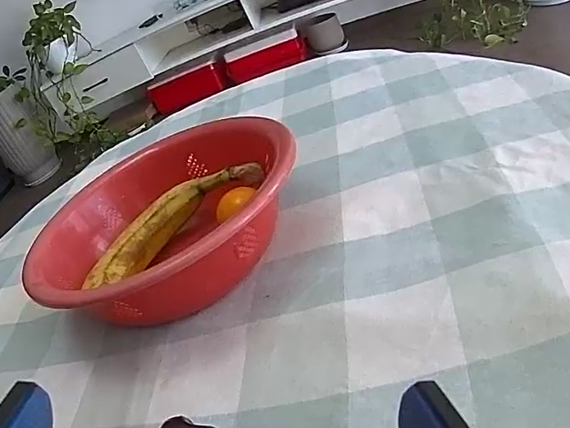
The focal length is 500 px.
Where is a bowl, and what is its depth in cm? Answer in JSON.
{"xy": [209, 257], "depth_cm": 25.6}
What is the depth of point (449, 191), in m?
0.279
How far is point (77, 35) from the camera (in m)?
2.150
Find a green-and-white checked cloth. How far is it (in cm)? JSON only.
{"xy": [491, 227], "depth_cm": 24.0}
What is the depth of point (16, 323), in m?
0.387
